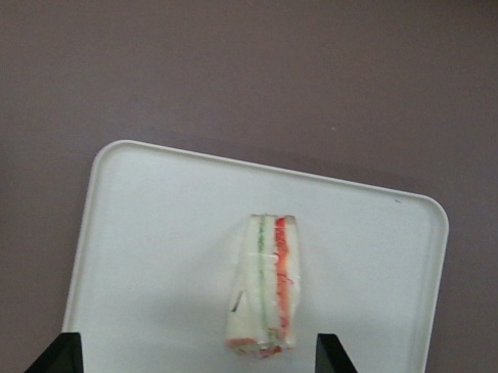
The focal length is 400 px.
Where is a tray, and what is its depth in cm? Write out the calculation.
Position in the image: (166, 212)
Edge pixels: (75, 263), (432, 324)
Apparent size = sqrt((432 - 75)**2 + (324 - 263)**2) = 362 px
Physical size ~ 38.4 cm
Distance from the camera = focal length * physical size / apparent size = 400 * 38.4 / 362 = 42.4 cm
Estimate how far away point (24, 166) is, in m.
0.41
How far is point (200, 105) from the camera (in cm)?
42.0
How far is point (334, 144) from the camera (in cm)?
42.5
